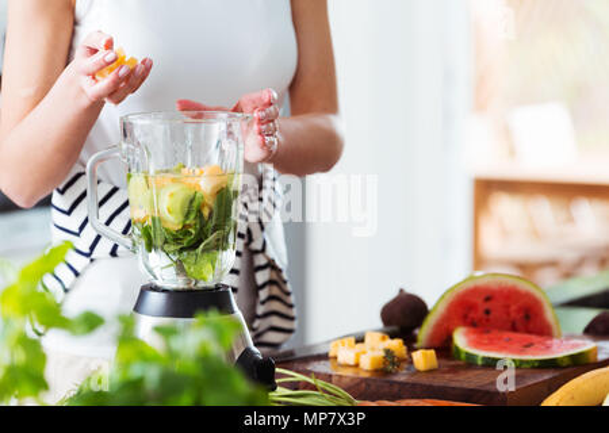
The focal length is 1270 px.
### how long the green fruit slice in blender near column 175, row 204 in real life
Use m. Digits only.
0.05

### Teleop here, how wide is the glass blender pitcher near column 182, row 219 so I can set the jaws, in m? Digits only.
0.15

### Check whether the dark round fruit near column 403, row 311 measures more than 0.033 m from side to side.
Yes.

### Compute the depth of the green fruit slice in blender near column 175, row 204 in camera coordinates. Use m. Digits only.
1.39

